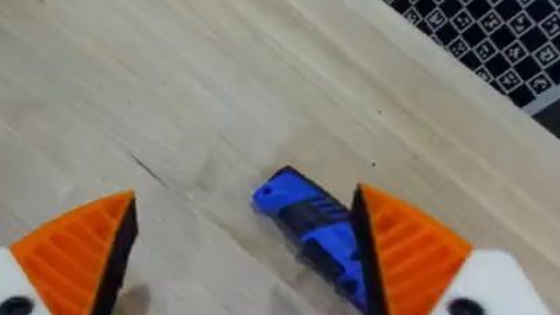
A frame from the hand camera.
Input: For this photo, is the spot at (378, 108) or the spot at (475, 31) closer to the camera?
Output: the spot at (378, 108)
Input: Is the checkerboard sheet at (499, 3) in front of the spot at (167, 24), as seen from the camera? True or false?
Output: false
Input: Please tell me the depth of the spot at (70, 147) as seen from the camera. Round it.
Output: 38 centimeters
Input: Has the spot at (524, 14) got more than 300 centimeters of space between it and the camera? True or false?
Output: false
